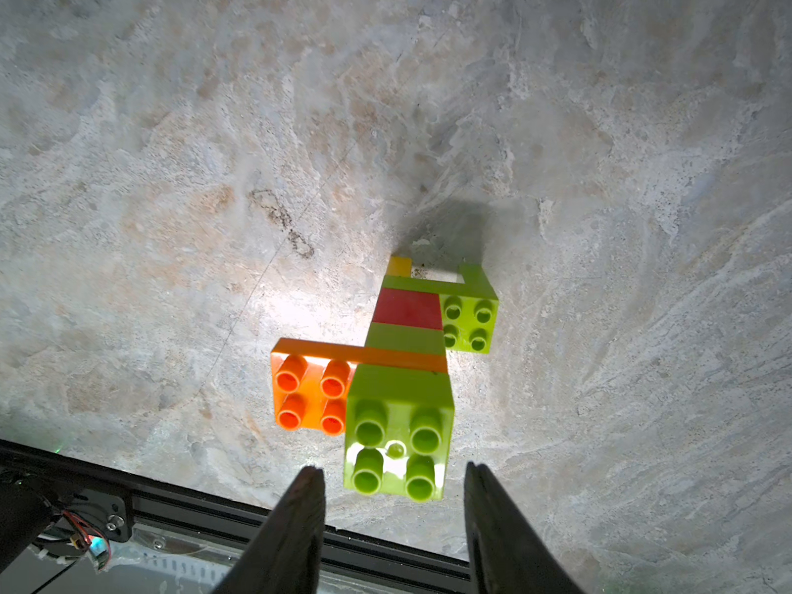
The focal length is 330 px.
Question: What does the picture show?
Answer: A view from above of a stack of colourful toy bricks on a grey marbled surface, with two dark gripper fingers at the bottom edge and a black rail behind them.

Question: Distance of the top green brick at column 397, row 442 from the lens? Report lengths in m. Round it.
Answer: 0.11

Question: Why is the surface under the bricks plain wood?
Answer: The surface isn't wood; it has a grey, marbled stone look.

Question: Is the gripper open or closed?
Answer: The gripper is open, with a gap between its two dark fingers.

